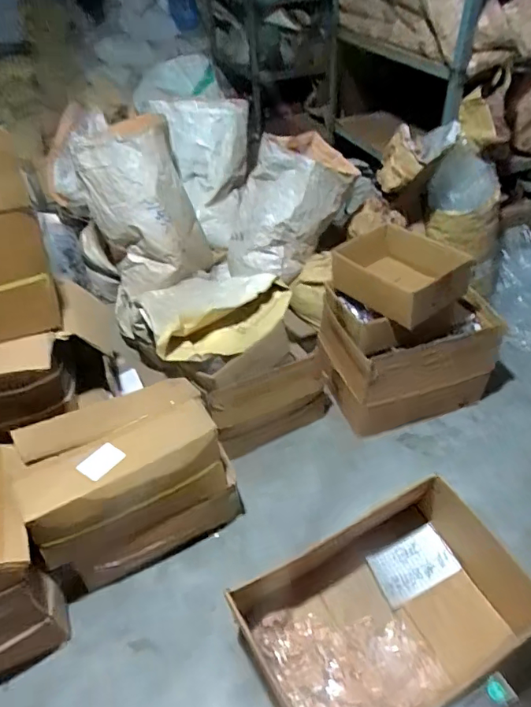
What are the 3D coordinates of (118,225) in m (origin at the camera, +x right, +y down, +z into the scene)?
(-0.448, -0.391, 1.535)

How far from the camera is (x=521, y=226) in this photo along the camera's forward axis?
82.73 inches

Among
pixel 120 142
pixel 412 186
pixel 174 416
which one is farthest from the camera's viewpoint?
pixel 412 186

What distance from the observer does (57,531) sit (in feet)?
3.462

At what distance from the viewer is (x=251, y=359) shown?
55.42 inches

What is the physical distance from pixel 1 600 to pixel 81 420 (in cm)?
41.6

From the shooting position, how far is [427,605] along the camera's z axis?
119.1cm

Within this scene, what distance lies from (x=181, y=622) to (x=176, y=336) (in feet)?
2.388

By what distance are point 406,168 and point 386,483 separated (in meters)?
0.943

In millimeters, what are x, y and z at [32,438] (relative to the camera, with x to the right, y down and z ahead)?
(-540, 198, 1167)

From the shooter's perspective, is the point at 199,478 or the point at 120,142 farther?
the point at 120,142

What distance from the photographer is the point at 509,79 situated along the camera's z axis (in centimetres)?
166.6

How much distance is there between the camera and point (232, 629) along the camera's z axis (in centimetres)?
122.6

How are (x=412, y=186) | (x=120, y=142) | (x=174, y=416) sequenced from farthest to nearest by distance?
(x=412, y=186) → (x=120, y=142) → (x=174, y=416)

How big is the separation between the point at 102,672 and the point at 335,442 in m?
0.871

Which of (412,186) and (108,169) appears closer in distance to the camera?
(108,169)

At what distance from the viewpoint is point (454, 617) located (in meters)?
1.163

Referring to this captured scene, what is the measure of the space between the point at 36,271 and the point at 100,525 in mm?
576

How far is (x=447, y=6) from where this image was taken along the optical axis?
1.648 meters

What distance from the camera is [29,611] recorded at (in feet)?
3.420

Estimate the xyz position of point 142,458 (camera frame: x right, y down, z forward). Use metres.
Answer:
(-0.279, 0.238, 1.138)

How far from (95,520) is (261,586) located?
1.275ft

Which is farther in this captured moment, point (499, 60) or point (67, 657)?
point (499, 60)
